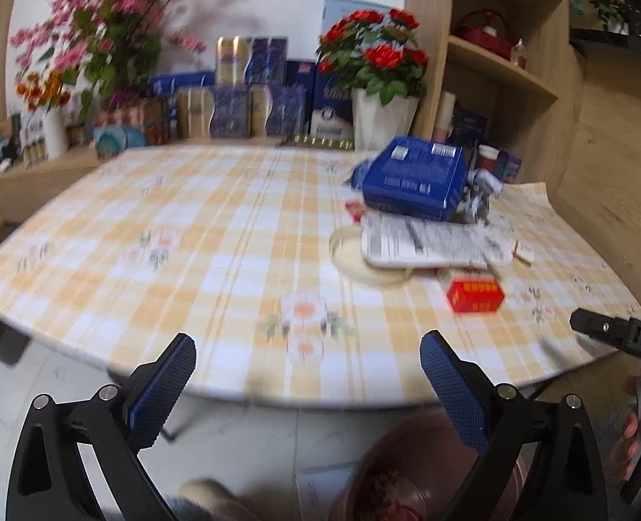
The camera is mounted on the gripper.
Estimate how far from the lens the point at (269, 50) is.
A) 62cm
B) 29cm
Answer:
A) 62cm
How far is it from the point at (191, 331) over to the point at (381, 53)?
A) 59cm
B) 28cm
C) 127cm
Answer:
A) 59cm
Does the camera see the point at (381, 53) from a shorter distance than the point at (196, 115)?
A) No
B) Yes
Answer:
B) Yes
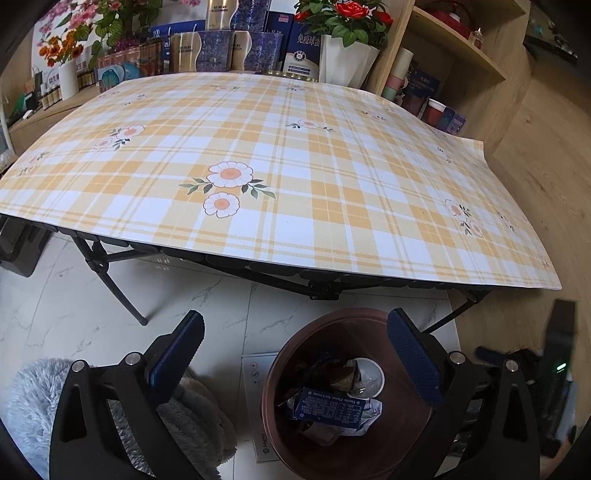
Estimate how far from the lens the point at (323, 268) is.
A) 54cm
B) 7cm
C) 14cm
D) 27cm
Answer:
C) 14cm
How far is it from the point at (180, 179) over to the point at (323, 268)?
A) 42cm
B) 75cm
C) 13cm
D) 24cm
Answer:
C) 13cm
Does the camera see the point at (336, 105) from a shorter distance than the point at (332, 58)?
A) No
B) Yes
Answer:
B) Yes
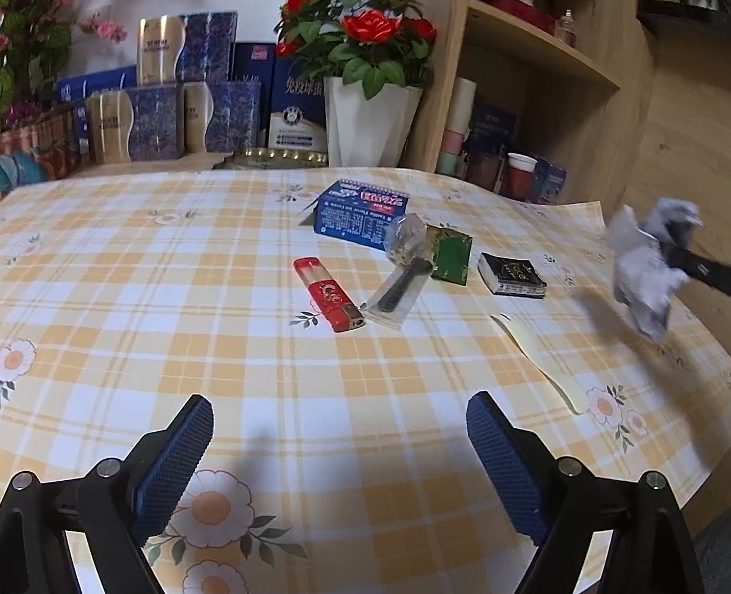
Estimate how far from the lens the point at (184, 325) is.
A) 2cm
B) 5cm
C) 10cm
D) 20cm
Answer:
D) 20cm
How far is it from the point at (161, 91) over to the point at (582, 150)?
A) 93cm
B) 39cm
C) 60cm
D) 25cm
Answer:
A) 93cm
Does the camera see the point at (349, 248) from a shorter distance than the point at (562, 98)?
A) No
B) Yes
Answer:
B) Yes
